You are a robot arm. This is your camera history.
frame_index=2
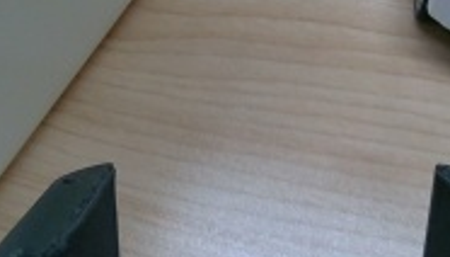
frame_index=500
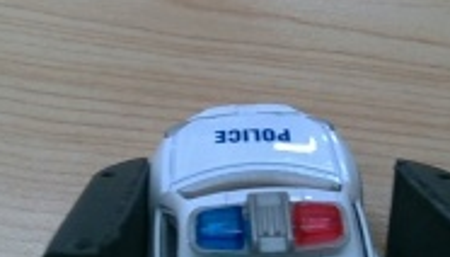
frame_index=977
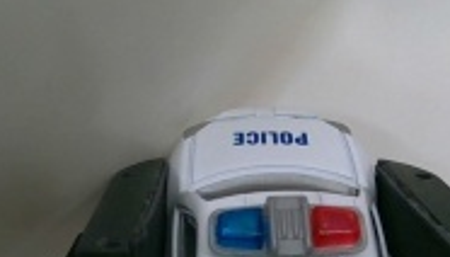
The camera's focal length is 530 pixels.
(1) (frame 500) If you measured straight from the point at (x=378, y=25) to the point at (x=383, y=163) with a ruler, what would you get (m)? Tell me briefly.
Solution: ~0.042 m
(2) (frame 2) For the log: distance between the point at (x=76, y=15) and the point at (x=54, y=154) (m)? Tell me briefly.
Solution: Straight line: 0.039 m.
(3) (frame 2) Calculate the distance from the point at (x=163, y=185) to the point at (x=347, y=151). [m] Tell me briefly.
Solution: ~0.050 m
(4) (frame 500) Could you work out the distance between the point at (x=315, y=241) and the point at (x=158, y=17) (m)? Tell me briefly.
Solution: Looks like 0.092 m.
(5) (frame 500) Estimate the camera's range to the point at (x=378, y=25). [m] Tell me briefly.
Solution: Somewhere near 0.142 m.
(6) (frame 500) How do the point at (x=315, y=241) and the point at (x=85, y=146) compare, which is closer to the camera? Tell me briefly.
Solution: The point at (x=315, y=241) is the nearer one.
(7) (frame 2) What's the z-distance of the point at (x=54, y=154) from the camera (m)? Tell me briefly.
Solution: Looks like 0.145 m.
